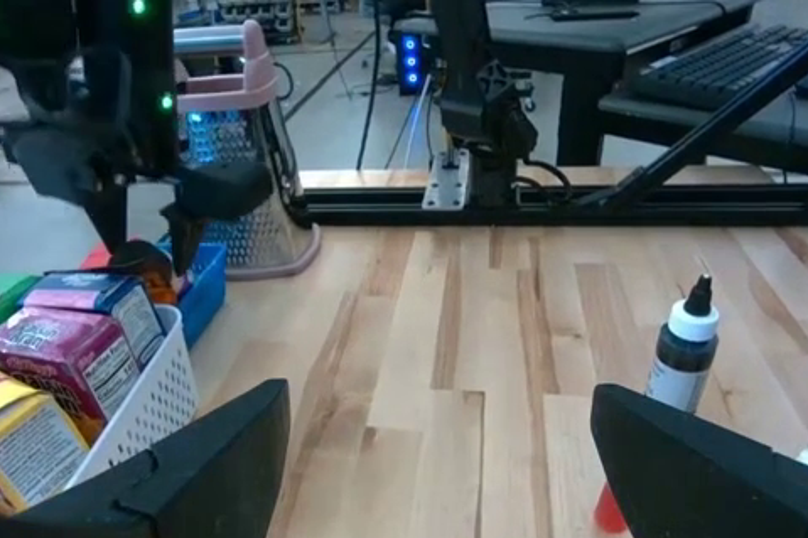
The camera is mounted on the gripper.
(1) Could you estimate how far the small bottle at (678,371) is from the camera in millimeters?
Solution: The small bottle at (678,371) is at a depth of 354 mm.
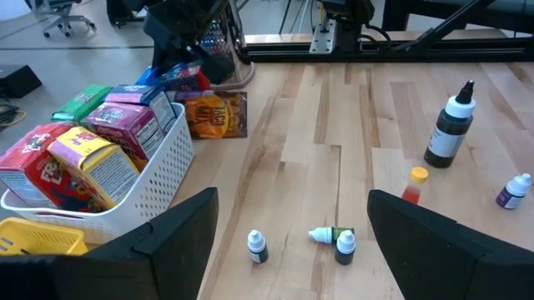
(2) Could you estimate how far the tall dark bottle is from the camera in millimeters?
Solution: The tall dark bottle is at a depth of 310 mm.
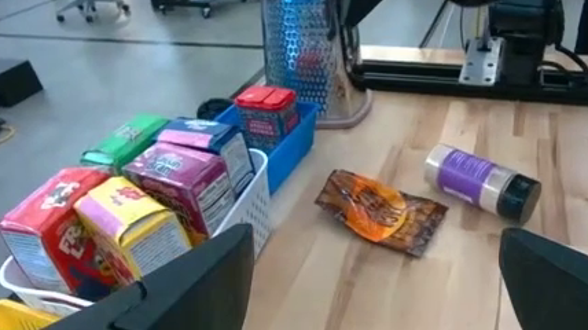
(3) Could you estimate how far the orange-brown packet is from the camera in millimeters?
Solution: The orange-brown packet is at a depth of 450 mm.
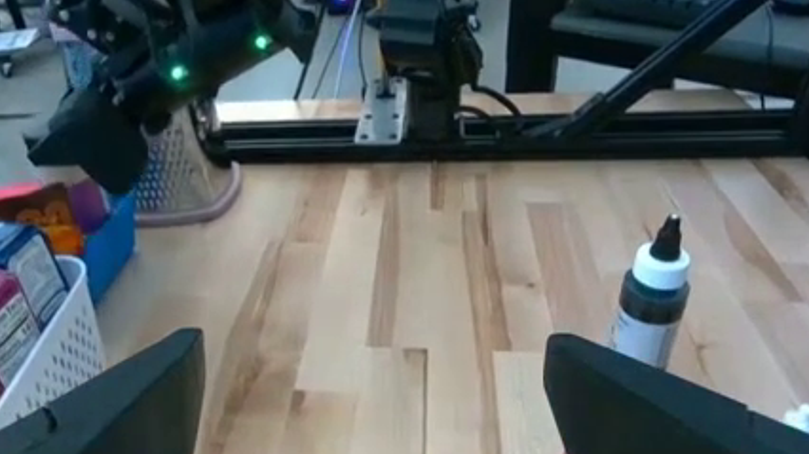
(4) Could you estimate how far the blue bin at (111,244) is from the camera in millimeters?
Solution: The blue bin is at a depth of 515 mm.
